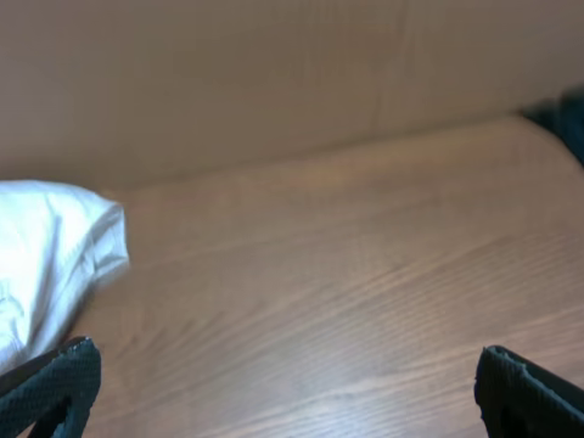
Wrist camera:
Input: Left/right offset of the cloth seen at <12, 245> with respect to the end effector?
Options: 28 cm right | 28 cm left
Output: 28 cm left
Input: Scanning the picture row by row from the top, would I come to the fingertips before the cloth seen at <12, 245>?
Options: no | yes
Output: no
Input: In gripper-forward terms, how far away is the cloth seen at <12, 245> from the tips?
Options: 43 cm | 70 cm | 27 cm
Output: 27 cm
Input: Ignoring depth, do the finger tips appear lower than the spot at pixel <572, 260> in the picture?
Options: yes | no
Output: yes
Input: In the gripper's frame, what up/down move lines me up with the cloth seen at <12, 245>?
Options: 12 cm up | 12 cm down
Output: 12 cm down
